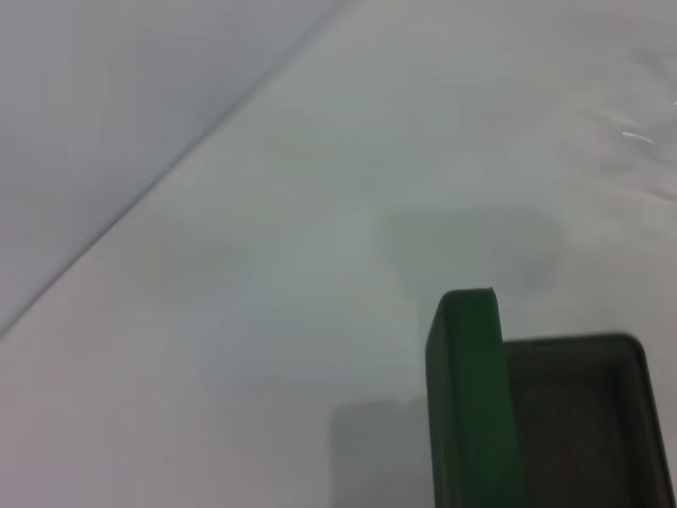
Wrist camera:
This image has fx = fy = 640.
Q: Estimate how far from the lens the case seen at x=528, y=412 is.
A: Approximately 12.2in.
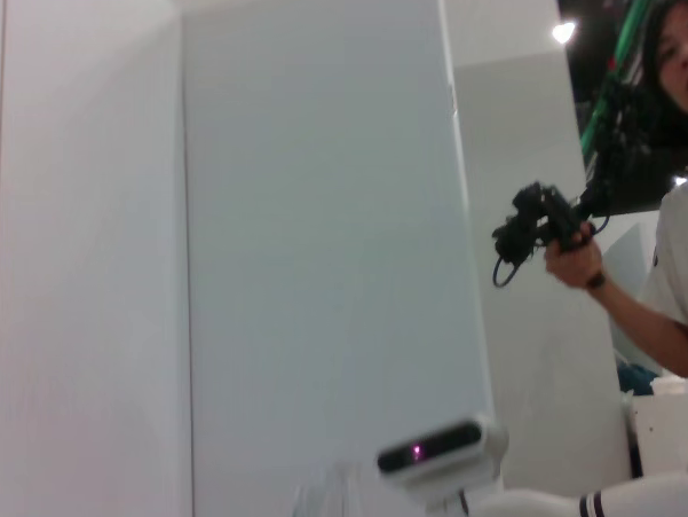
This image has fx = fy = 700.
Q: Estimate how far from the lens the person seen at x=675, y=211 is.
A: Approximately 42.4in.
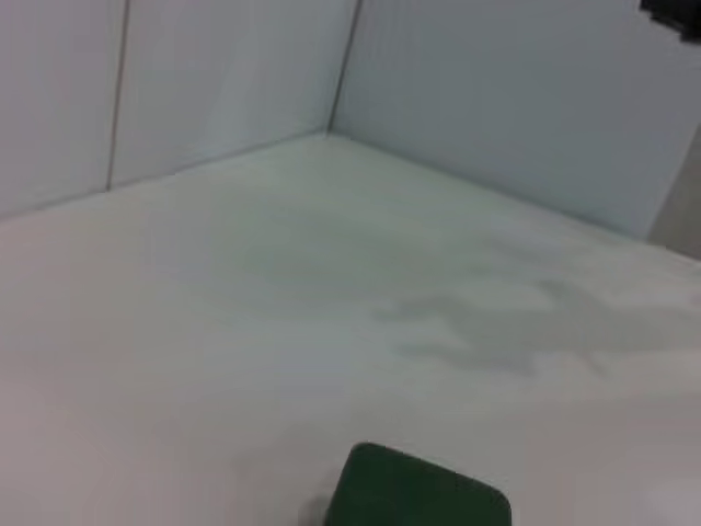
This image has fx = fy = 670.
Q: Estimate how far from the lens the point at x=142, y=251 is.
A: Approximately 16.6in.
